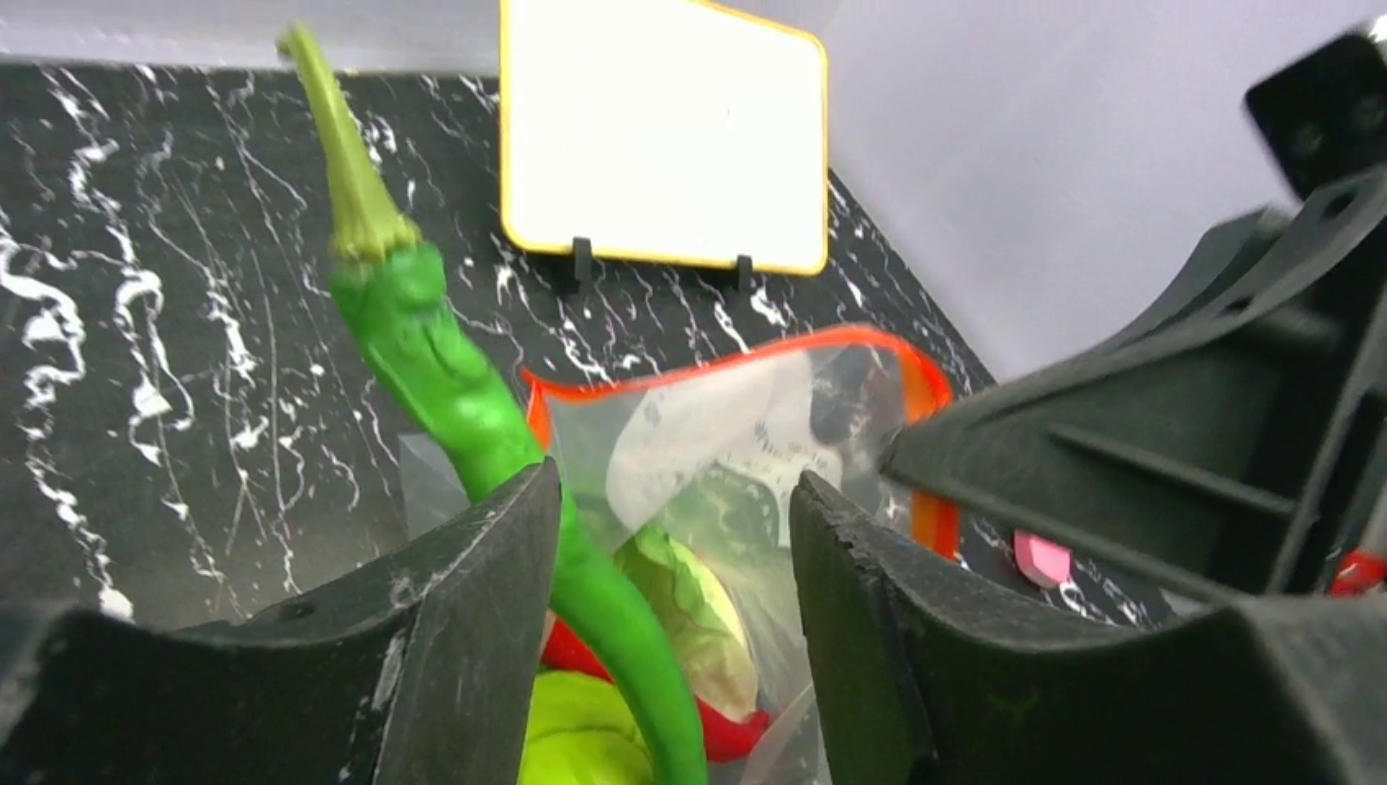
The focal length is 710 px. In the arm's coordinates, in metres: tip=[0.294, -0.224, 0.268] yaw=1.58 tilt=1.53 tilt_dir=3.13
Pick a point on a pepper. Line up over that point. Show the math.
Pepper: at (435, 372)
Where the gripper would land: (600, 560)
Error right in the image ≈ -0.052 m
Error up in the image ≈ 0.018 m
Image right, in the arm's axes = (cos(yaw), sin(yaw)) = (cos(1.58), sin(1.58)) = (-0.009, 1.000)
Image up, in the arm's axes = (-sin(yaw), cos(yaw)) = (-1.000, -0.009)
Move = error right × image right + error up × image up = -0.052 × (-0.009, 1.000) + 0.018 × (-1.000, -0.009) = (-0.018, -0.052) m
Target = tip + move = (0.294, -0.224) + (-0.018, -0.052) = (0.276, -0.276) m
Length of the move = √((-0.018)² + (-0.052)²) = 0.055 m
Lined up before moving (within 0.02 m)? 0.055 ≥ 0.02, so no
